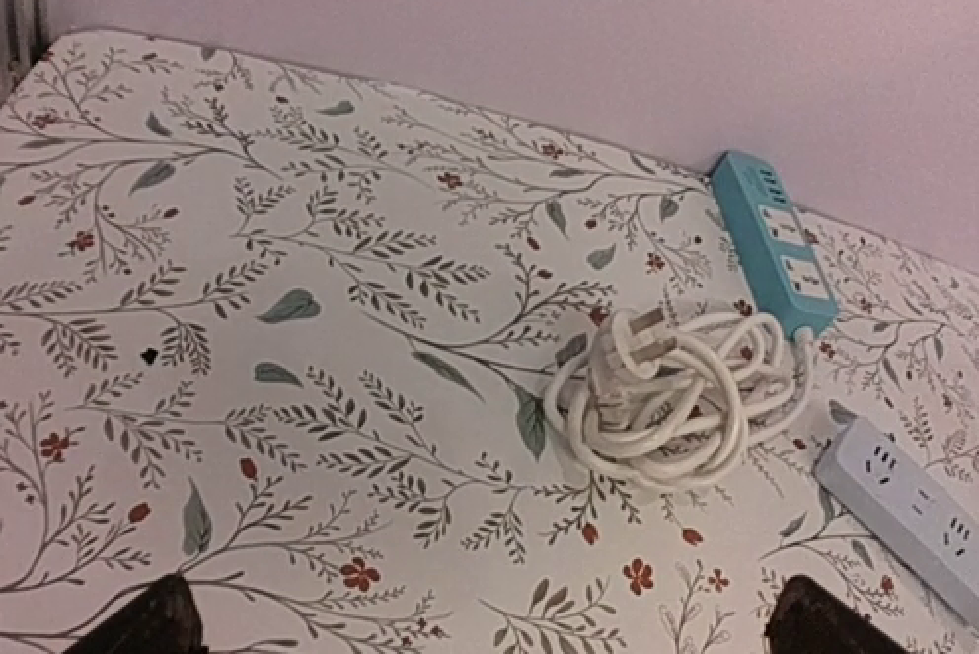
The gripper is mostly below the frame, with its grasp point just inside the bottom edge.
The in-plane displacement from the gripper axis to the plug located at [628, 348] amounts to 6.4 cm to the right and 6.7 cm down.
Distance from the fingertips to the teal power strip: 40.0 cm.
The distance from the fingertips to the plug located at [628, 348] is 21.7 cm.
